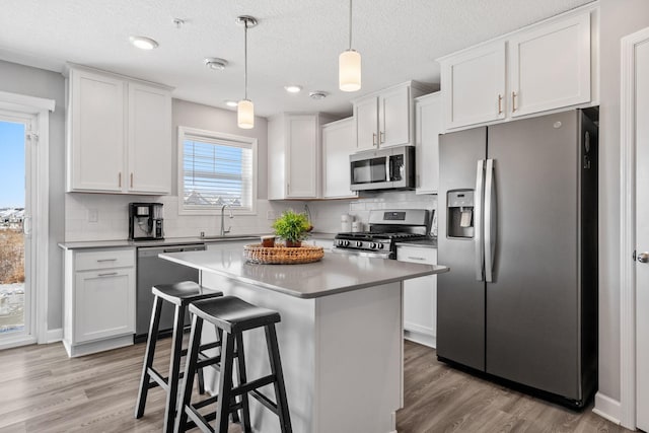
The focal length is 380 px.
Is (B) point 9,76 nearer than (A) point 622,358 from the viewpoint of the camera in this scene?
No

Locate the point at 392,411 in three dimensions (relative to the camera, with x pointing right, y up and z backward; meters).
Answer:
(0.35, -1.01, -1.95)

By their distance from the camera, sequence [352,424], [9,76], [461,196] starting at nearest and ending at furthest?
[352,424] < [461,196] < [9,76]

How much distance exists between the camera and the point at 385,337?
1889 millimetres

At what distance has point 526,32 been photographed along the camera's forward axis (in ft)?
8.42

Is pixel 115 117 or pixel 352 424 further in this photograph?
pixel 115 117

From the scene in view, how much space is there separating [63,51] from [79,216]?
145 cm

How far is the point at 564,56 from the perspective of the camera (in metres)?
2.39

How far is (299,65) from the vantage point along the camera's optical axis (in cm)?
329

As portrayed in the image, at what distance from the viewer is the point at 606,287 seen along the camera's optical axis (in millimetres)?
2166

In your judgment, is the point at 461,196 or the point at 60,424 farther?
the point at 461,196

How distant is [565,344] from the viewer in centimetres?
221

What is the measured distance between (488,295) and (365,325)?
117 centimetres

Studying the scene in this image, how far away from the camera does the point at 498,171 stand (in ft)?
8.18

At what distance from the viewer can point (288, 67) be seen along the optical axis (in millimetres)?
3328

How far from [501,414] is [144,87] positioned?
3907mm

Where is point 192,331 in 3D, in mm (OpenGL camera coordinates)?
(-640, -555, -1828)

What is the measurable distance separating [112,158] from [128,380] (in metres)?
1.93

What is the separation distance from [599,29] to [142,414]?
11.4 ft

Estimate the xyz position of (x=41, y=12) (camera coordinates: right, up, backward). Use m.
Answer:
(-1.81, 1.30, -2.41)

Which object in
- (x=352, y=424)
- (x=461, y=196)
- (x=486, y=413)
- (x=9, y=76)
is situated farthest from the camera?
(x=9, y=76)

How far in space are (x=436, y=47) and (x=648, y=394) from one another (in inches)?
100

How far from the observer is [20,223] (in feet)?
11.0
